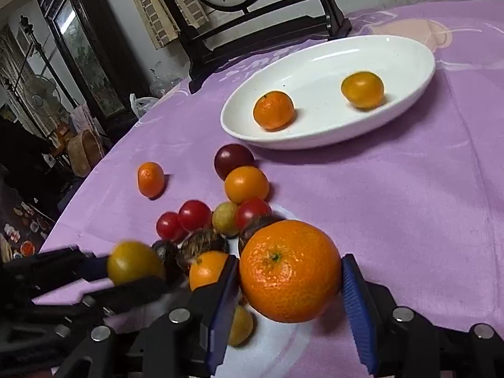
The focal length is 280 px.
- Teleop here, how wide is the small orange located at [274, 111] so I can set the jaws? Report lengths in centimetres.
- around 4.3 centimeters
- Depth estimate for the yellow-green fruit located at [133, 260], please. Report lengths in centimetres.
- around 15.0 centimeters
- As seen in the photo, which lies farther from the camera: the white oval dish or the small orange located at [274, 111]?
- the white oval dish
